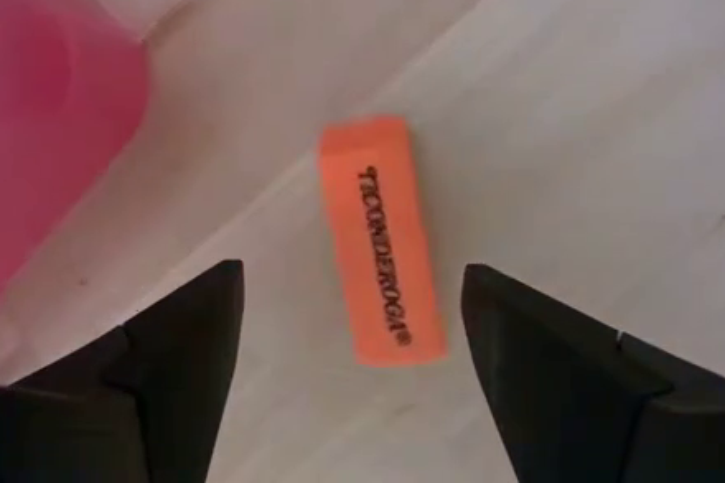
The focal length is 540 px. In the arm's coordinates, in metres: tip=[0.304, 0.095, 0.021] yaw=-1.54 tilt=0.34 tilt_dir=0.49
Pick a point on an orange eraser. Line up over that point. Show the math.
Orange eraser: pixel (383, 239)
Where the gripper would land: (356, 267)
Error right in the picture: about 0.006 m
Error up in the picture: about 0.007 m
Picture right, in the arm's axes = (cos(yaw), sin(yaw)) = (cos(-1.54), sin(-1.54)) = (0.031, -1.000)
Picture up, in the arm's axes = (-sin(yaw), cos(yaw)) = (1.000, 0.031)
Move = error right * picture right + error up * picture up = 0.006 * (0.031, -1.000) + 0.007 * (1.000, 0.031) = (0.007, -0.006) m
New position = tip + move = (0.304, 0.095) + (0.007, -0.006) = (0.311, 0.089) m
Length of the move = sqrt(0.007^2 + (-0.006)^2) = 0.009 m
Already lined up (within 0.02 m)? 0.009 < 0.02, so yes
